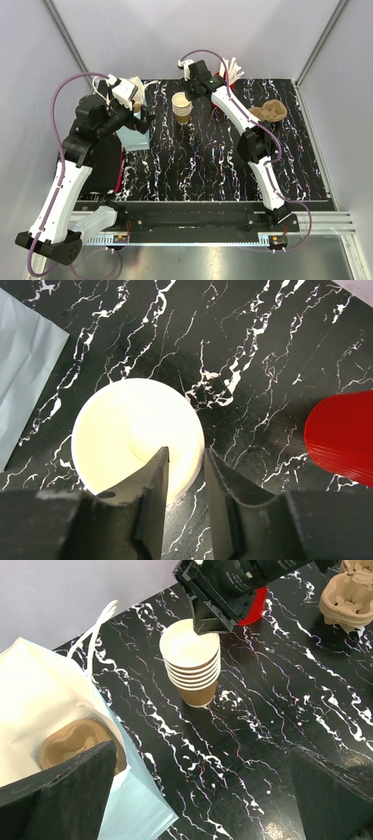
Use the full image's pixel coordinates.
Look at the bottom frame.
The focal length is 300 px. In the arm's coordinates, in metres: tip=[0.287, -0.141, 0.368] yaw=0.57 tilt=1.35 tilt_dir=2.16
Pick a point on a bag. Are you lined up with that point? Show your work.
Bag: pixel (136, 809)
Spot straight below the gripper: (219, 832)
Gap right in the image ~ -0.081 m
Gap up in the image ~ 0.001 m
Image right, in the arm's axes = (cos(yaw), sin(yaw)) = (cos(0.57), sin(0.57)) = (0.842, 0.540)
Image up, in the arm's axes = (-sin(yaw), cos(yaw)) = (-0.540, 0.842)
Move = gap right * image right + gap up * image up = -0.081 * (0.842, 0.540) + 0.001 * (-0.540, 0.842) = (-0.069, -0.043) m
Target = tip + move = (0.287, -0.141) + (-0.069, -0.043) = (0.218, -0.184) m
Distance to move = sqrt((-0.069)**2 + (-0.043)**2) = 0.081 m
Lined up (within 0.02 m)? 0.081 >= 0.02, so no
